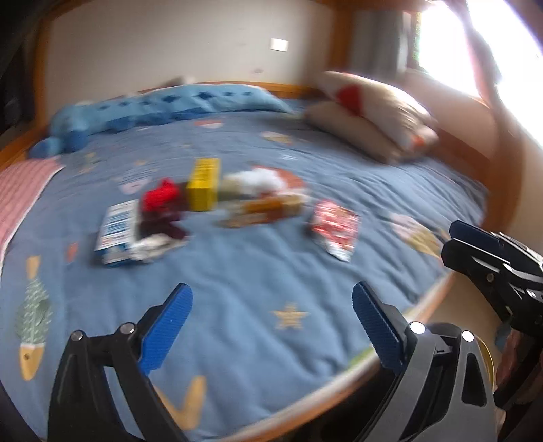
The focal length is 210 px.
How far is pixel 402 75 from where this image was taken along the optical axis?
818mm

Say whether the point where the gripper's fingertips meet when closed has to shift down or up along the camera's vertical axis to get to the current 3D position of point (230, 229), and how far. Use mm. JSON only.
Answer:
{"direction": "up", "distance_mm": 32}

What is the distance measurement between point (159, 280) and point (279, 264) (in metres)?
0.159

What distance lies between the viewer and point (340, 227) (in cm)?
32.7

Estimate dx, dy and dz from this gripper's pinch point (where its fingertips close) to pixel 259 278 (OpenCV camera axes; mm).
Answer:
(-16, 29, 126)

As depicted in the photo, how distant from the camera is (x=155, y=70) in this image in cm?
77.0

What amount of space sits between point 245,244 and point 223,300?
0.092 m

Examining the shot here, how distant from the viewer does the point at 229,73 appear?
100.1 centimetres

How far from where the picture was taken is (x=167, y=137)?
2.212ft

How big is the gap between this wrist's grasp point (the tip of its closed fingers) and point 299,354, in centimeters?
12.2

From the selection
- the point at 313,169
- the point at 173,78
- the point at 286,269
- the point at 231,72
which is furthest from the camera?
the point at 231,72

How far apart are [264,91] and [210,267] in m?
1.119

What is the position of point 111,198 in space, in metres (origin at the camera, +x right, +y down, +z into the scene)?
(-0.346, -0.063, 0.348)

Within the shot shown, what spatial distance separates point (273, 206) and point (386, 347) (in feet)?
0.891

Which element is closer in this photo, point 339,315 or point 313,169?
point 339,315

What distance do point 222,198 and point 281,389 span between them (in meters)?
0.326

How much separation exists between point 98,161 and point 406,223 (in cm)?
93.4

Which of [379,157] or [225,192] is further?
[379,157]

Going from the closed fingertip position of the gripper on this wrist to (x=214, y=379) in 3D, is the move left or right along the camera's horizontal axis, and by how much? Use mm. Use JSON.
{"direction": "left", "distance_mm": 56}

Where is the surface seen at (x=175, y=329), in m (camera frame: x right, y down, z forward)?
(-0.048, 0.051, 0.086)

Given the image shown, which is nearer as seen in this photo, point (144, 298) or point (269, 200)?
point (144, 298)

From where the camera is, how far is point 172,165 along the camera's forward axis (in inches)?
19.27

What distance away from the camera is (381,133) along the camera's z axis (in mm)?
651

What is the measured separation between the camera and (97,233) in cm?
26.9

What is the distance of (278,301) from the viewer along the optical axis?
238mm

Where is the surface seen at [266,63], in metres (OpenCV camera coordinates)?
(-0.039, -1.069, 1.049)

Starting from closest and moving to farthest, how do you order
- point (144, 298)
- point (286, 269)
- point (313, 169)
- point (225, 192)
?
point (144, 298), point (286, 269), point (225, 192), point (313, 169)
